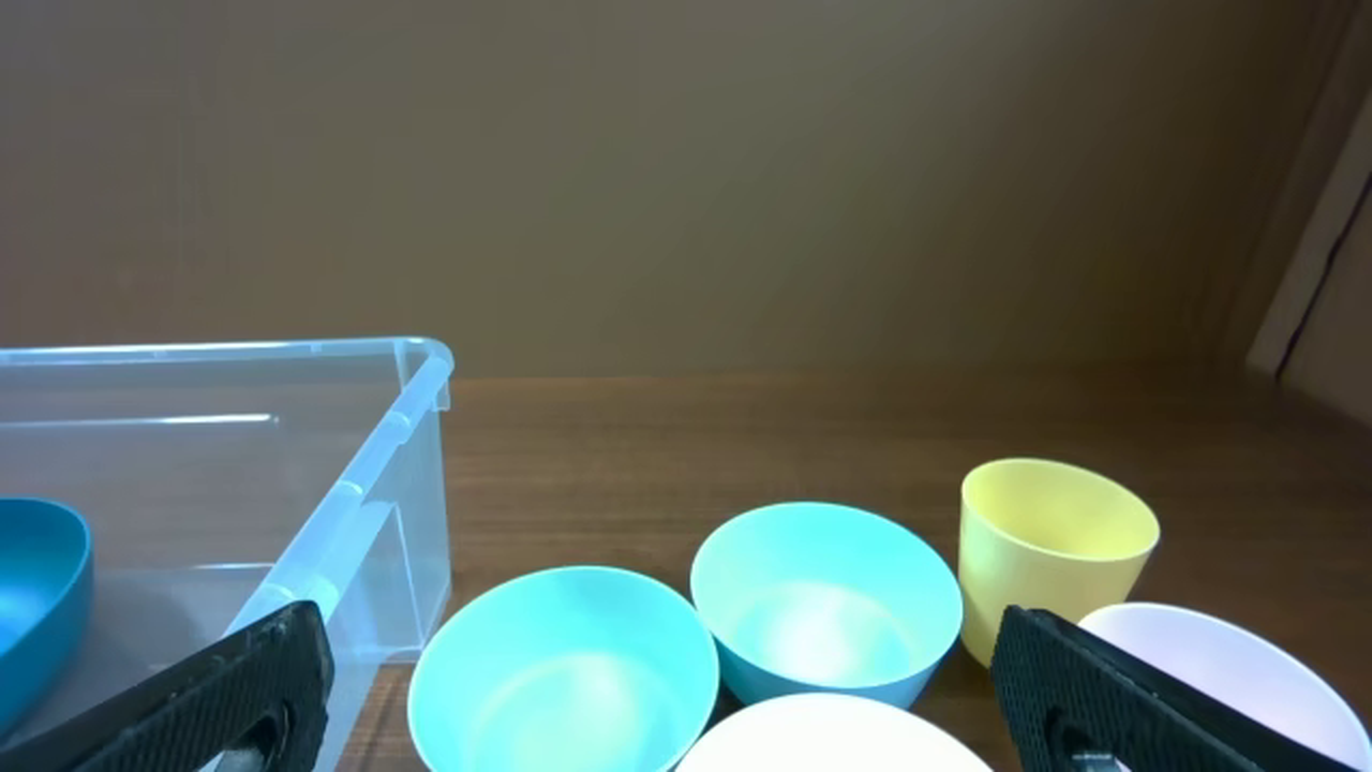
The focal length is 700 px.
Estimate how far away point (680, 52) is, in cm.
52.8
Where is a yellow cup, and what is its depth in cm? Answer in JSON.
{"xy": [1060, 528], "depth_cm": 33.7}
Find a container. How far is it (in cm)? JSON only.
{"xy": [241, 457], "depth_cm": 36.1}
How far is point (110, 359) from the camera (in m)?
0.34
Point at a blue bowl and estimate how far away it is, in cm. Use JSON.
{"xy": [564, 683], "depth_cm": 31.7}
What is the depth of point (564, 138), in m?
0.55
